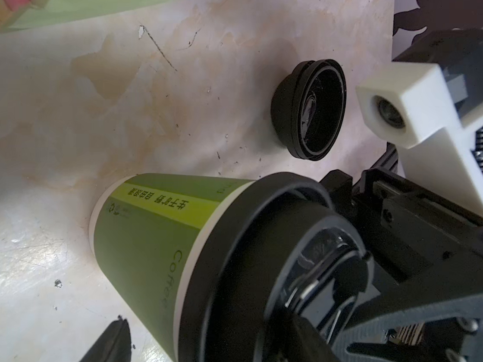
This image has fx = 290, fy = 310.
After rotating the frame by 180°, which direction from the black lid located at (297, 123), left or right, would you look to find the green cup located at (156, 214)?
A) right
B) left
A
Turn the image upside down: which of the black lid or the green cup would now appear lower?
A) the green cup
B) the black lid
B
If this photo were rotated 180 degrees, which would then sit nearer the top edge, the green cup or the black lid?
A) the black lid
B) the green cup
B
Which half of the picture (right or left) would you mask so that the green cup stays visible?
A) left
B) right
B
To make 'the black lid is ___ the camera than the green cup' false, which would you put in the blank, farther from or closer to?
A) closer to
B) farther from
A
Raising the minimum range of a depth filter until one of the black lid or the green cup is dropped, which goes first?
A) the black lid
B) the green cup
B
